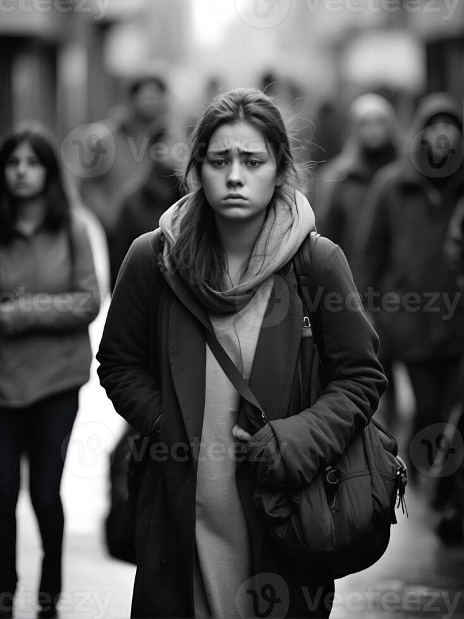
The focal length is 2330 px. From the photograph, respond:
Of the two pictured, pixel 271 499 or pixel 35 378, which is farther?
pixel 35 378

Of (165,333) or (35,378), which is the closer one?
(165,333)

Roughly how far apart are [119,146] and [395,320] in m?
6.46

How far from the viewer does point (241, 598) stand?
7.11m

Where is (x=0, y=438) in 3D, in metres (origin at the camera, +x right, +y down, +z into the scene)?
(-1.00, 0.56, 10.05)

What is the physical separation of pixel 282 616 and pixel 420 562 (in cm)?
486

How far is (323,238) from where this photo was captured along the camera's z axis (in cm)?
742

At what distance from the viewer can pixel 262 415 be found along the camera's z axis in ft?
22.8

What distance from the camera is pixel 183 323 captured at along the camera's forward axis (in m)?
7.21

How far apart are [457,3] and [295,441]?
4011cm

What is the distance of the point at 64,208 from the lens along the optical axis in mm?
10805

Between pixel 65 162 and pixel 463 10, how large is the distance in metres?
16.9

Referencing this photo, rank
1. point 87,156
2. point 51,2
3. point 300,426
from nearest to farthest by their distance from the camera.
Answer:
point 300,426 < point 87,156 < point 51,2

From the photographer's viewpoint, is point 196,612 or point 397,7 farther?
point 397,7

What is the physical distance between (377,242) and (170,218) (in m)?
7.95

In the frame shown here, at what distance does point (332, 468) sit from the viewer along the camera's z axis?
696 cm

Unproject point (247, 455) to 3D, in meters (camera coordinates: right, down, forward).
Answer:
(0.05, 0.43, 6.84)

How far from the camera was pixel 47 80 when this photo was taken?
233 feet

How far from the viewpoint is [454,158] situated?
14.9 metres

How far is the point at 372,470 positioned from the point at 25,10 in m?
54.9

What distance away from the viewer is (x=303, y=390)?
7191 millimetres

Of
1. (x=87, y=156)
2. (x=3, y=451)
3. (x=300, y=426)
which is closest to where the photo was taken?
(x=300, y=426)

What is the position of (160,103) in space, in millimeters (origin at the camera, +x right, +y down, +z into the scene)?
(-612, -1770, 20078)
